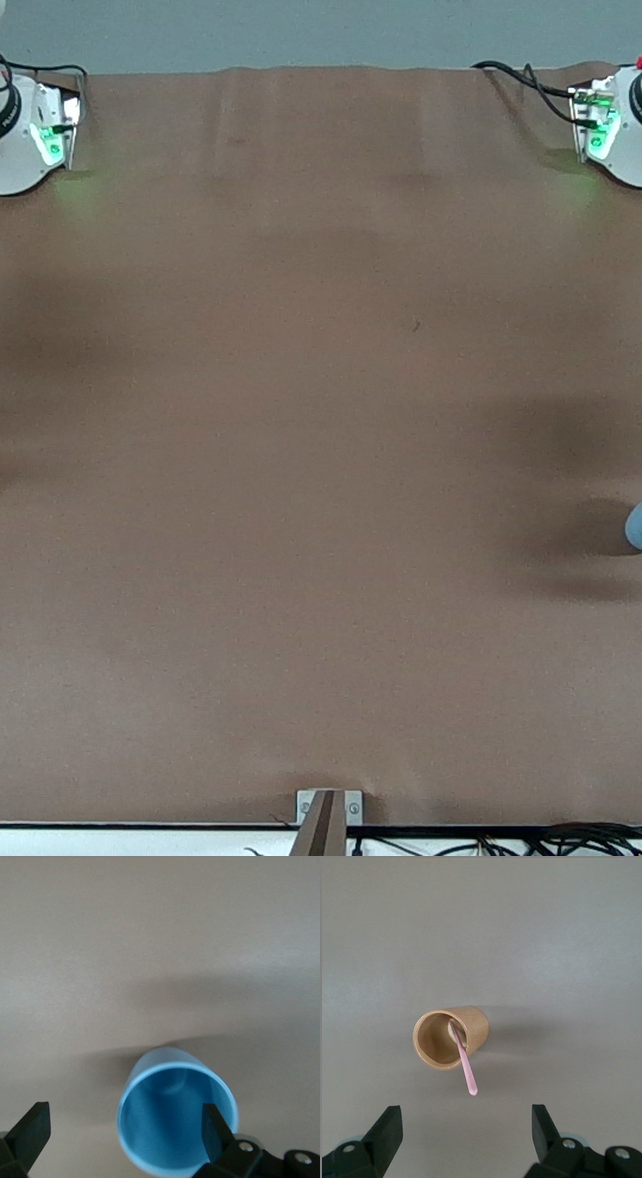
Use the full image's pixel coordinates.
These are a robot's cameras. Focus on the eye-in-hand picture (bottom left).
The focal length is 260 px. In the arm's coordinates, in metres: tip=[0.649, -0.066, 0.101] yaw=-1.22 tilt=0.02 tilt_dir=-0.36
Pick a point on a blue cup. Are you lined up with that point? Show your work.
Blue cup: at (174, 1119)
Where the gripper would land: (125, 1118)
Offset right in the image ≈ 0.039 m
Offset up in the image ≈ -0.028 m
Image right, in the arm's axes = (cos(yaw), sin(yaw)) = (cos(-1.22), sin(-1.22)) = (0.344, -0.939)
Image up, in the arm's axes = (-sin(yaw), cos(yaw)) = (0.939, 0.344)
Move = offset right × image right + offset up × image up = 0.039 × (0.344, -0.939) + (-0.028) × (0.939, 0.344) = (-0.013, -0.046) m
Goal = tip + move = (0.649, -0.066) + (-0.013, -0.046) = (0.636, -0.112) m
Distance to move = √((-0.013)² + (-0.046)²) = 0.048 m
Lined up (within 0.02 m)? 0.048 ≥ 0.02, so no
